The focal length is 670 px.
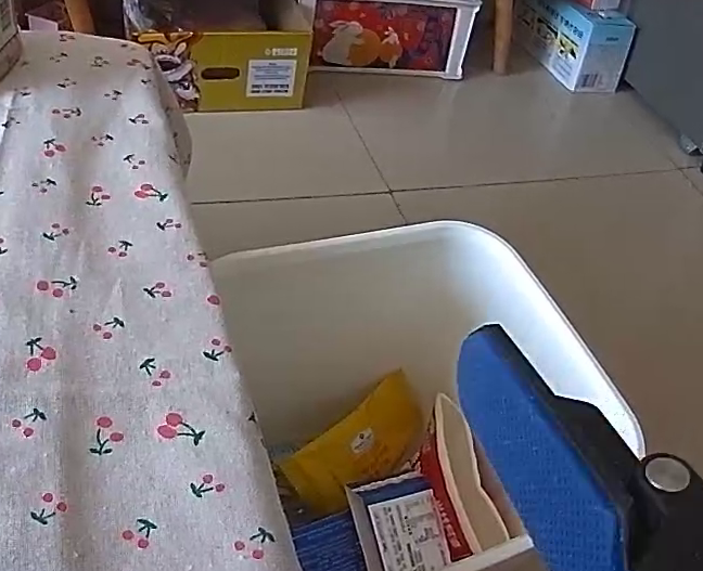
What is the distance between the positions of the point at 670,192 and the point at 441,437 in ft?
2.571

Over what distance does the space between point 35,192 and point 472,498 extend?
13.59 inches

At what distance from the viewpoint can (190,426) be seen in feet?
0.845

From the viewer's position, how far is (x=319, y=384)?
50.5cm

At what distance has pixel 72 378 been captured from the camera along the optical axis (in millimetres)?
256

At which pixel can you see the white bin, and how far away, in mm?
(571, 344), 397 mm

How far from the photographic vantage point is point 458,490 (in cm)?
44.6

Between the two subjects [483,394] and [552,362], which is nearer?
[483,394]

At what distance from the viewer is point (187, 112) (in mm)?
958

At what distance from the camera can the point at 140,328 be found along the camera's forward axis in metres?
0.285

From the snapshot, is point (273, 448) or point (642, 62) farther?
point (642, 62)

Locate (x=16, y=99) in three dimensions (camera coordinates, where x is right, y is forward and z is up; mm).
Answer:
(-214, 379, 117)

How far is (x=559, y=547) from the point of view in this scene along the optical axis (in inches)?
3.35

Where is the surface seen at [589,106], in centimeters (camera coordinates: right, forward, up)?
(47.3, 120.8, 31.7)

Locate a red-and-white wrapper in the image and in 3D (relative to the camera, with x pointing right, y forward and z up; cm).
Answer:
(463, 489), at (8.3, 45.0, -14.3)

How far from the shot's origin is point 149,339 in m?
0.282

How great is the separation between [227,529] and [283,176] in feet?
2.323

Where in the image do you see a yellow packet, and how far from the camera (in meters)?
[348, 436], 0.504 meters

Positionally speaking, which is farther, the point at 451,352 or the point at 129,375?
the point at 451,352

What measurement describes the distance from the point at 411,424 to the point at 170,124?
0.994 ft
